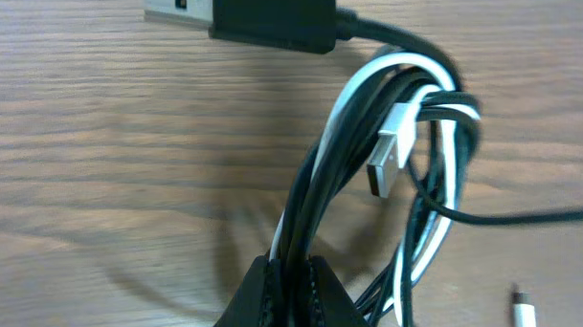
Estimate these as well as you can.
**Question:** Depth to the silver plug located at column 390, row 148, please.
**Answer:** roughly 9.8 cm

**Question:** What's the range from the camera to the small loose plug located at column 525, row 307?
**Answer:** roughly 19.1 cm

**Question:** Which is closer to the camera if you compare the spot at pixel column 580, row 295 and the spot at pixel column 556, row 8?
**Answer:** the spot at pixel column 580, row 295

**Question:** I'd like to know the distance between the small loose plug located at column 525, row 307 and the spot at pixel column 580, row 295.
**Answer:** roughly 4.0 cm

**Question:** Let me check the distance from the spot at pixel column 556, row 8 to the silver plug located at column 390, row 148.
**Answer:** roughly 27.5 cm

**Question:** Please tell me the depth of the spot at pixel column 539, row 138 as seen from the camera.
**Answer:** roughly 22.3 cm

**Question:** How far from the camera would you say the spot at pixel column 379, row 90 is?
**Answer:** roughly 10.2 cm

**Question:** Using depth, how far is the spot at pixel column 265, row 68 from the spot at pixel column 379, row 90?
**Answer:** roughly 12.9 cm

